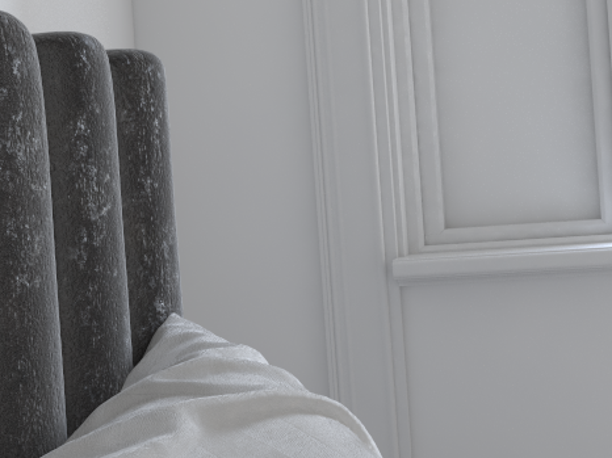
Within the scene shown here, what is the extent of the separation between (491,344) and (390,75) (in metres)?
0.65

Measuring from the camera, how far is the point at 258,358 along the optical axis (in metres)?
1.23

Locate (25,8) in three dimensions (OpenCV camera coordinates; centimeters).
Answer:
(-51, -41, 219)

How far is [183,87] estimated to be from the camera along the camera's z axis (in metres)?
2.71

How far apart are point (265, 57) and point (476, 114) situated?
510mm

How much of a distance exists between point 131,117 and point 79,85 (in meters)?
0.15

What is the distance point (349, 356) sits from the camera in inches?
104

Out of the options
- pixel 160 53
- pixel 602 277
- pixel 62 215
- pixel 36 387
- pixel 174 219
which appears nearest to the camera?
pixel 36 387

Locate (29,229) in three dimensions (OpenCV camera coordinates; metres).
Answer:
(-0.23, 0.00, 1.00)

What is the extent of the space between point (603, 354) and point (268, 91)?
96 centimetres

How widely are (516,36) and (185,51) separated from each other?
0.77 meters

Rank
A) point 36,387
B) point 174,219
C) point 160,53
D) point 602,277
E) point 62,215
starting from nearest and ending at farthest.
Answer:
point 36,387 → point 62,215 → point 174,219 → point 602,277 → point 160,53

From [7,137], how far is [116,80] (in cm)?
30

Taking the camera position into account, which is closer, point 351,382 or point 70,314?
point 70,314

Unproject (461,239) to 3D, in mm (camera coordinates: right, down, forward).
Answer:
(361, 25, 2689)

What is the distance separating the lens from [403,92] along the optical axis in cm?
267

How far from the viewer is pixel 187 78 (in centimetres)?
271

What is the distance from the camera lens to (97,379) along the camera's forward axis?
114 centimetres

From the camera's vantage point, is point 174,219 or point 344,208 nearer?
point 174,219

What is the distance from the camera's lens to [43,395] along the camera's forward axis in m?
1.01

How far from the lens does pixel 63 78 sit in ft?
3.65

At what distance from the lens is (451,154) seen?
108 inches

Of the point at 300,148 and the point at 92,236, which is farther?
the point at 300,148
